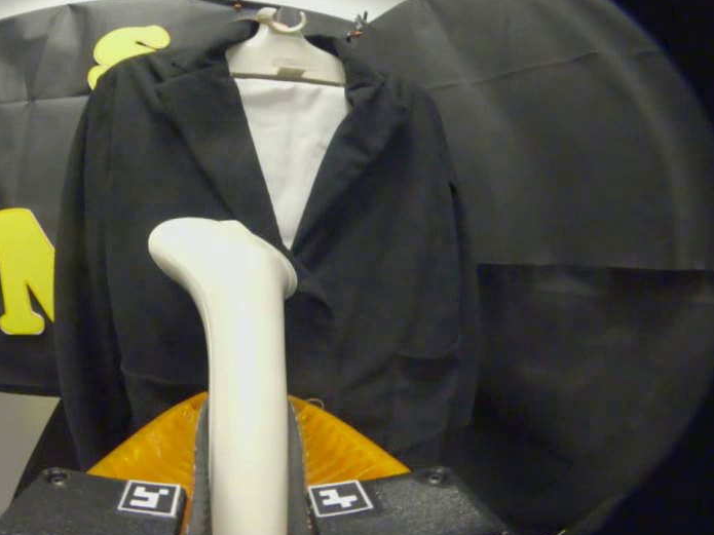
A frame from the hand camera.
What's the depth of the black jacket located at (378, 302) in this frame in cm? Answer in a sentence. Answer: That's 30.4 cm.
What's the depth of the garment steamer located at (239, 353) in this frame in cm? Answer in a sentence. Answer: That's 11.4 cm.
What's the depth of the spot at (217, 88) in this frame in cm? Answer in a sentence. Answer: That's 23.9 cm.
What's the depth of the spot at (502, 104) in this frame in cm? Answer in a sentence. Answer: That's 48.3 cm.
